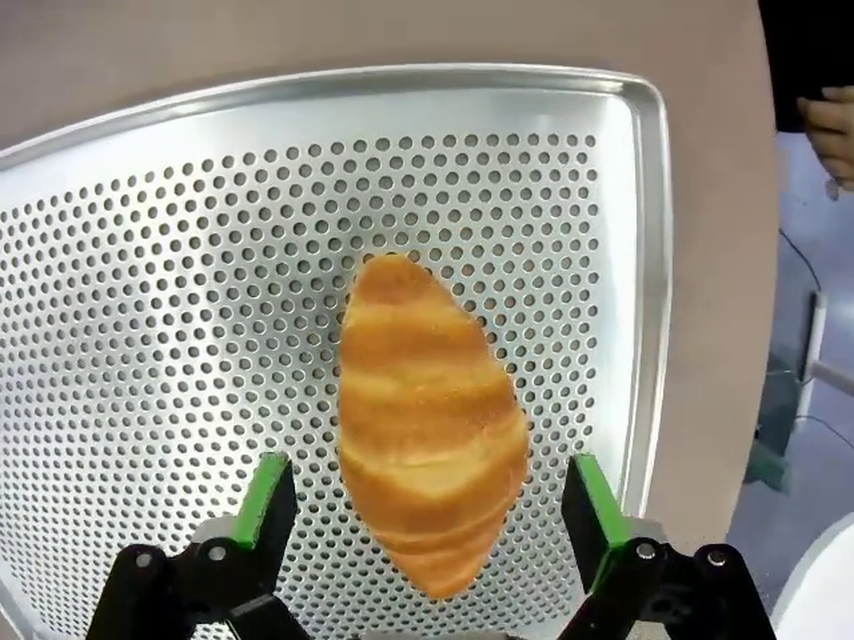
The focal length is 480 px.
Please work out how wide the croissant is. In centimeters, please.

Around 6.5 cm, I'd say.

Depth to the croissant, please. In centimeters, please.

It's roughly 14.7 cm from the lens.

